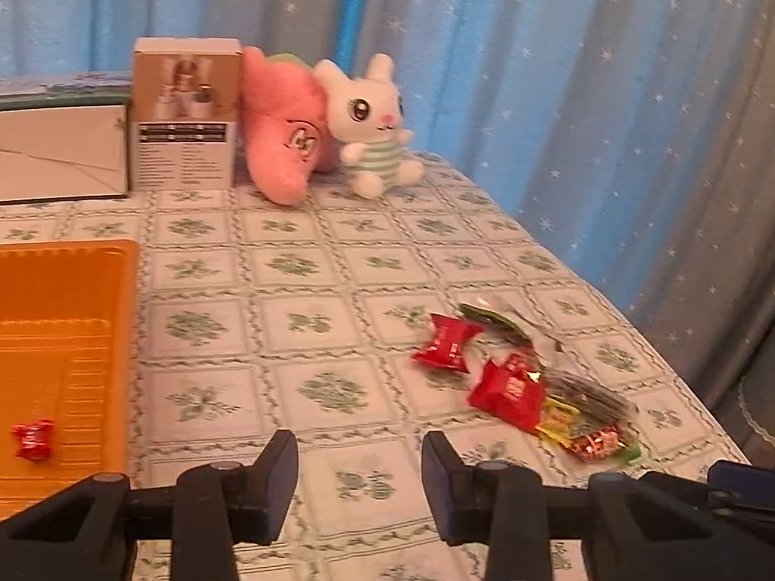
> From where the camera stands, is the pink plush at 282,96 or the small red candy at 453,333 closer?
The small red candy
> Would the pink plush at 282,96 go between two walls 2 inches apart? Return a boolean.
False
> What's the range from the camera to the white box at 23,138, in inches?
20.8 inches
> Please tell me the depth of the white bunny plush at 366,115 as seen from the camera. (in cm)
65.7 centimeters
